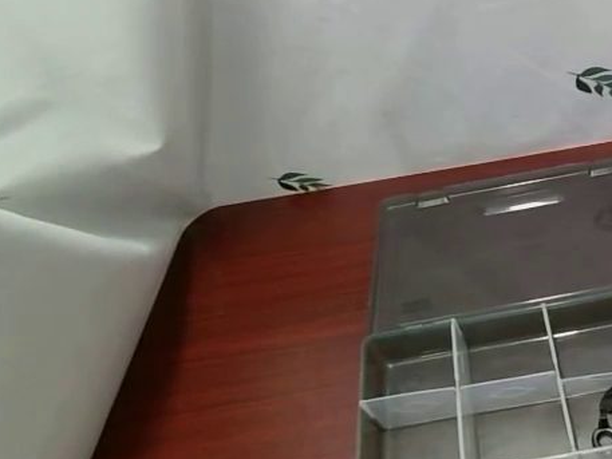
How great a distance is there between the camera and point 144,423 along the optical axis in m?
0.61

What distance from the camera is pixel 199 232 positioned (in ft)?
2.51

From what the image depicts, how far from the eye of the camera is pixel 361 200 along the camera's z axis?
2.331 ft

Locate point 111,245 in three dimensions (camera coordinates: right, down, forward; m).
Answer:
(-0.139, 0.011, 0.547)

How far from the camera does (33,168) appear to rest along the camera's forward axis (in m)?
0.55

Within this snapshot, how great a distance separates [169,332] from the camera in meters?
0.68

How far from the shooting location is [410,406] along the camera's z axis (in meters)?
0.48

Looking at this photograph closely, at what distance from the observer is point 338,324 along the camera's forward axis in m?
0.60

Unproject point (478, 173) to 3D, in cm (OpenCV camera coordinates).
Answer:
(18.6, -6.8, 68.0)

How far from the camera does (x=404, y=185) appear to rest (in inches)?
27.89

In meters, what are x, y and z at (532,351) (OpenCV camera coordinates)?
(0.187, 0.118, 0.510)

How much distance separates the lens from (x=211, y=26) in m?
0.57
